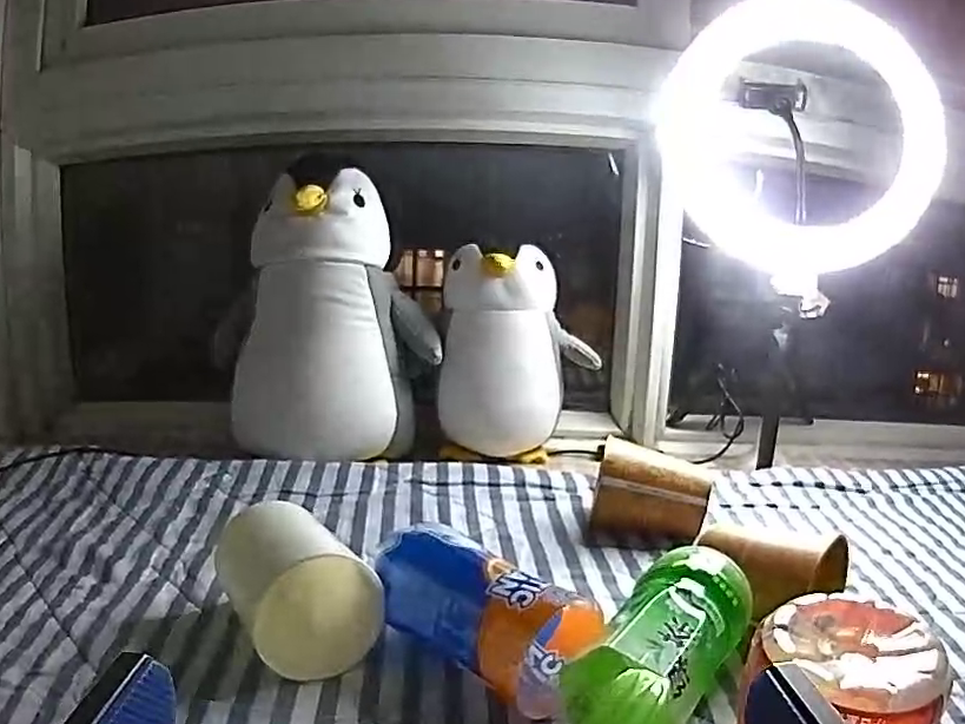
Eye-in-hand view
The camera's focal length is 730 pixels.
Q1. To check whether a tray fits between them, you run a ruler from the Fanta bottle seen at (473, 606) toward the white cup. Which way in the picture does it point, right or left?
A1. Left

Q2. Hauling the white cup over to the green bottle seen at (630, 691), which side of the white cup is the trailing side, left or right?
A2. Left

Q3. A cursor meant for the green bottle seen at (630, 691) was placed on the Fanta bottle seen at (473, 606) by mistake. Which direction, as seen in this photo, corrects it: left or right?
A3. Right

